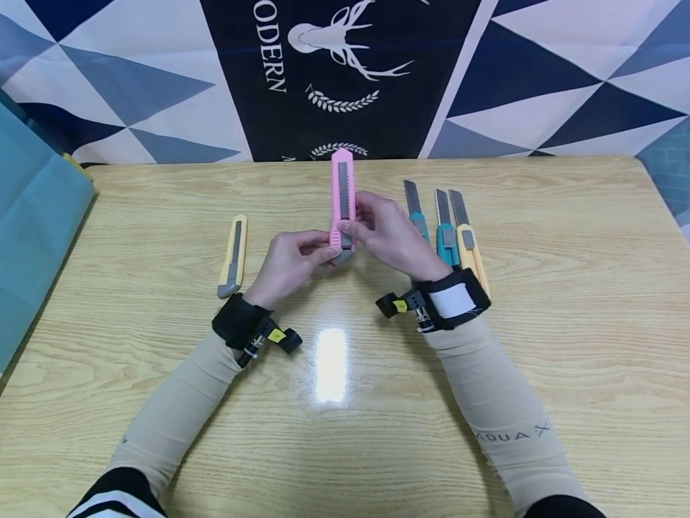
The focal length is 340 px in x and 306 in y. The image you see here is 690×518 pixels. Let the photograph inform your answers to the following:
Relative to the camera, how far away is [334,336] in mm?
471

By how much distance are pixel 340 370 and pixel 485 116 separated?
1.510 ft

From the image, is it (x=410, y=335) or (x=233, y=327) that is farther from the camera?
(x=410, y=335)

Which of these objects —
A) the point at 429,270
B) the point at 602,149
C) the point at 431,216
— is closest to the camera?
the point at 429,270

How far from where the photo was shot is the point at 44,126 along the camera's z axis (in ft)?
1.65

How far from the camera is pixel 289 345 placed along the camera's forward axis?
1.357 feet

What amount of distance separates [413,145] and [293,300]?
35.6cm

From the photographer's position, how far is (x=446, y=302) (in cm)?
35.3

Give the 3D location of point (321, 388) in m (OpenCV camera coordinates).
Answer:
(-0.031, 0.186, 0.439)

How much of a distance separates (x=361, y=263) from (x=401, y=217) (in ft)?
0.53

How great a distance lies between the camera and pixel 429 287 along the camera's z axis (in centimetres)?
36.5

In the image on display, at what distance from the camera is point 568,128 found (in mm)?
555

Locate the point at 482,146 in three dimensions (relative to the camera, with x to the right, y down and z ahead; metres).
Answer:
(0.228, -0.210, 0.604)

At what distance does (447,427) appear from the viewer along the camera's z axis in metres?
0.42

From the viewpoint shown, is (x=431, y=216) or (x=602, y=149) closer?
(x=431, y=216)

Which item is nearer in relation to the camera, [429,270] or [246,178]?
[429,270]

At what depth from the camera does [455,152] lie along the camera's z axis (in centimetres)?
62.2

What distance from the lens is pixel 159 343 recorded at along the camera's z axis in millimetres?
458

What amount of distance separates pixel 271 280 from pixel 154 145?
39.6cm

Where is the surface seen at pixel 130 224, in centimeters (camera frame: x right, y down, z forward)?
(-37.1, -6.7, 55.0)

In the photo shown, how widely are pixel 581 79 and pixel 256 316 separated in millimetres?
519

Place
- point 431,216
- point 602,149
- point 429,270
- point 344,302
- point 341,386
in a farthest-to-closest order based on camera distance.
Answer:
point 602,149 → point 431,216 → point 344,302 → point 341,386 → point 429,270

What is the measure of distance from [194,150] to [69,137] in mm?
207
